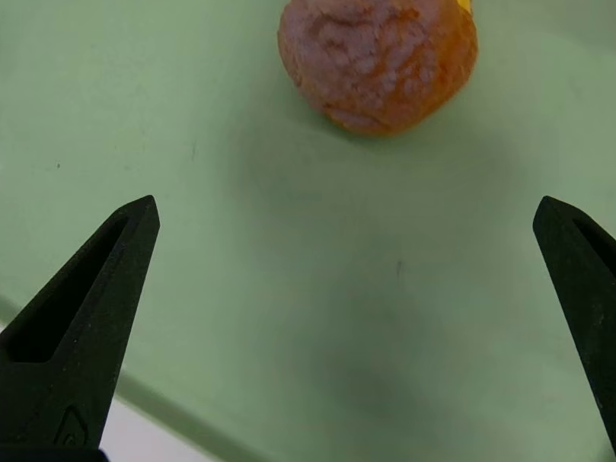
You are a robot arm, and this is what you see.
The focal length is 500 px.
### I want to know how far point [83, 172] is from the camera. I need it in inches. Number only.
10.1

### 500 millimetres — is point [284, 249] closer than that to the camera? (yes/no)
Yes.

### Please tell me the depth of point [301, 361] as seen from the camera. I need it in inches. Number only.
8.8

